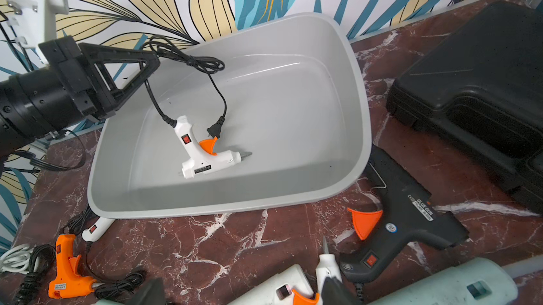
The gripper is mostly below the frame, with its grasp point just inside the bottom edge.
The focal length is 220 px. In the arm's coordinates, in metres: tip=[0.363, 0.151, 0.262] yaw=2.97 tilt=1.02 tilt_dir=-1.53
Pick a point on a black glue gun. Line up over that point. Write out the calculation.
Black glue gun: pixel (409, 221)
Going straight down, the gripper lands at: (297, 296)
Error right in the image ≈ 0.140 m
Error up in the image ≈ 0.074 m
Image right, in the arm's axes = (cos(yaw), sin(yaw)) = (cos(2.97), sin(2.97)) = (-0.985, 0.171)
Image up, in the arm's axes = (-sin(yaw), cos(yaw)) = (-0.171, -0.985)
Move = error right * image right + error up * image up = 0.140 * (-0.985, 0.171) + 0.074 * (-0.171, -0.985) = (-0.151, -0.049) m
Target = tip + move = (0.363, 0.151) + (-0.151, -0.049) = (0.212, 0.102) m
Length of the move = sqrt((-0.151)^2 + (-0.049)^2) = 0.159 m
Lined up before moving (within 0.02 m)? 0.159 >= 0.02, so no
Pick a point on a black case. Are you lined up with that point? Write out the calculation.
Black case: pixel (478, 93)
Going straight down, the gripper lands at: (297, 296)
Error right in the image ≈ 0.243 m
Error up in the image ≈ 0.201 m
Image right, in the arm's axes = (cos(yaw), sin(yaw)) = (cos(2.97), sin(2.97)) = (-0.985, 0.171)
Image up, in the arm's axes = (-sin(yaw), cos(yaw)) = (-0.171, -0.985)
Move = error right * image right + error up * image up = 0.243 * (-0.985, 0.171) + 0.201 * (-0.171, -0.985) = (-0.274, -0.156) m
Target = tip + move = (0.363, 0.151) + (-0.274, -0.156) = (0.089, -0.005) m
Length of the move = sqrt((-0.274)^2 + (-0.156)^2) = 0.315 m
Lined up (within 0.02 m)? 0.315 >= 0.02, so no
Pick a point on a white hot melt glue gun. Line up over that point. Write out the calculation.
White hot melt glue gun: pixel (206, 162)
Going straight down, the gripper lands at: (297, 296)
Error right in the image ≈ -0.119 m
Error up in the image ≈ 0.174 m
Image right, in the arm's axes = (cos(yaw), sin(yaw)) = (cos(2.97), sin(2.97)) = (-0.985, 0.171)
Image up, in the arm's axes = (-sin(yaw), cos(yaw)) = (-0.171, -0.985)
Move = error right * image right + error up * image up = -0.119 * (-0.985, 0.171) + 0.174 * (-0.171, -0.985) = (0.087, -0.192) m
Target = tip + move = (0.363, 0.151) + (0.087, -0.192) = (0.450, -0.041) m
Length of the move = sqrt(0.087^2 + (-0.192)^2) = 0.211 m
Lined up before moving (within 0.02 m)? 0.211 >= 0.02, so no
